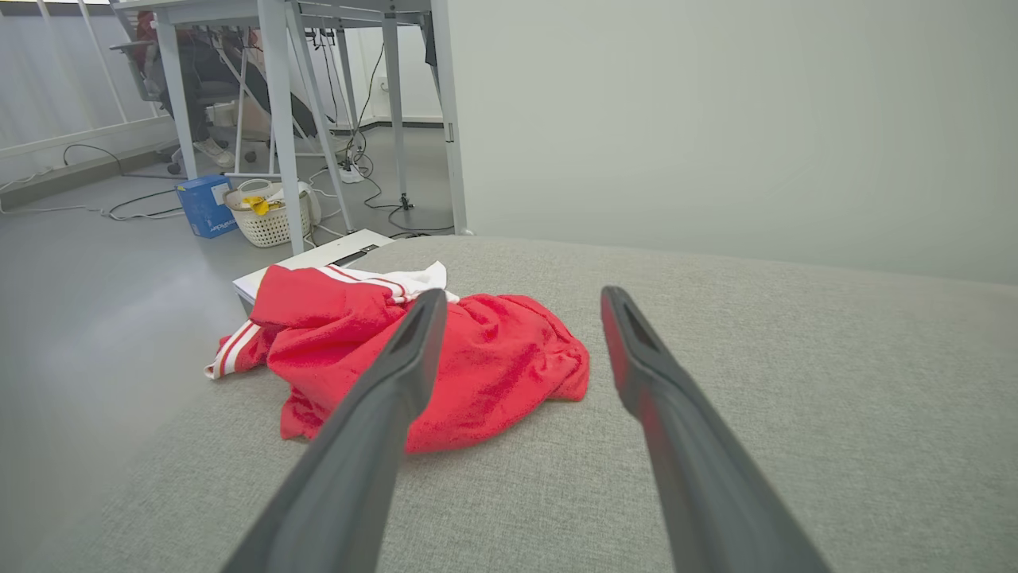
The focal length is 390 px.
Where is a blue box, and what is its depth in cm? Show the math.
Pixel: (200, 192)
Opposite edges: (201, 177), (217, 235)
Apparent span = √((217 − 201)² + (235 − 177)²) = 60 px
Physical span ≈ 19.0 cm
Distance from the camera = focal length × physical span ÷ apparent span = 390 × 19.0 ÷ 60 = 123.5 cm
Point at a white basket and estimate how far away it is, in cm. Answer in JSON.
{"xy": [263, 228], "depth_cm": 115.7}
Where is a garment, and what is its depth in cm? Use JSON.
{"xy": [330, 309], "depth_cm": 25.5}
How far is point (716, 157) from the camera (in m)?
0.565
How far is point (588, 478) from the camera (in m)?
0.208
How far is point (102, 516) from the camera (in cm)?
20.0
